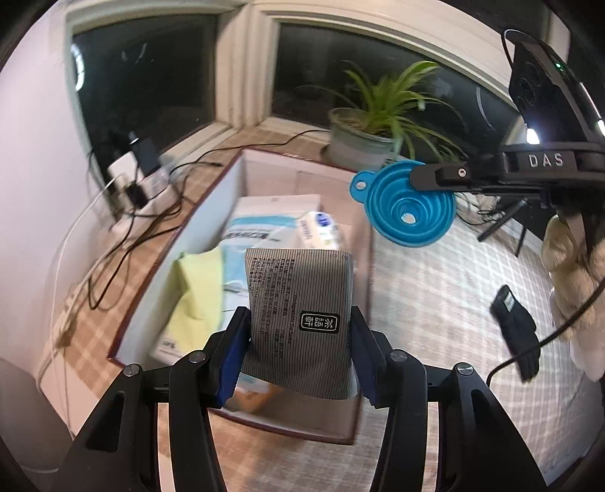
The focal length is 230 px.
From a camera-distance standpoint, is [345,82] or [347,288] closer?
[347,288]

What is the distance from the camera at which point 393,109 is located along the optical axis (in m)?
0.35

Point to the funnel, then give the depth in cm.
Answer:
(408,204), 14.7 cm

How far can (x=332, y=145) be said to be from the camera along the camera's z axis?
17.11 inches

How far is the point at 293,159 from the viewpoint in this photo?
0.30 m

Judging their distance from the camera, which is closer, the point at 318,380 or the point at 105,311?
the point at 318,380

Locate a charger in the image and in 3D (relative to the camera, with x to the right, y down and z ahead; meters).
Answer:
(140, 181), at (-0.247, -0.110, 0.294)

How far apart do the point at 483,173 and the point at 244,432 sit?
0.29 metres

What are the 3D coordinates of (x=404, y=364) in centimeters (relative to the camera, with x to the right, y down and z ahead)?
(3.7, 3.9, 6.8)

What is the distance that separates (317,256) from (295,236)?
14.4 cm

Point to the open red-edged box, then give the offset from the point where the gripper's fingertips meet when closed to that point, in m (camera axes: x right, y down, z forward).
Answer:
(211, 204), offset (-0.100, -0.090, 0.125)

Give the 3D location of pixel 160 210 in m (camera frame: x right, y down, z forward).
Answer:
(-0.212, -0.063, 0.312)

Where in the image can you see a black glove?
[517, 329]

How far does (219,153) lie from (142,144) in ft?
0.67

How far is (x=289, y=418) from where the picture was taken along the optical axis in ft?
0.63

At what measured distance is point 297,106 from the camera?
537mm

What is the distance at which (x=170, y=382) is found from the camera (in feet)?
0.19

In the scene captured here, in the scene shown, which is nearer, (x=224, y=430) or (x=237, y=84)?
(x=224, y=430)

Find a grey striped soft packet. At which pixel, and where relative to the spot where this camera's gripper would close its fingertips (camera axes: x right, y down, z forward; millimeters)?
(298, 302), offset (1, -11, -23)

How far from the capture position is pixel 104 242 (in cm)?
26.9

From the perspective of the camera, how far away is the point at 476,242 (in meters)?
0.41

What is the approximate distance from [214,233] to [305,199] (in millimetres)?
128

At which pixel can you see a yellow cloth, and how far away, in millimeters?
(196, 284), 198 millimeters
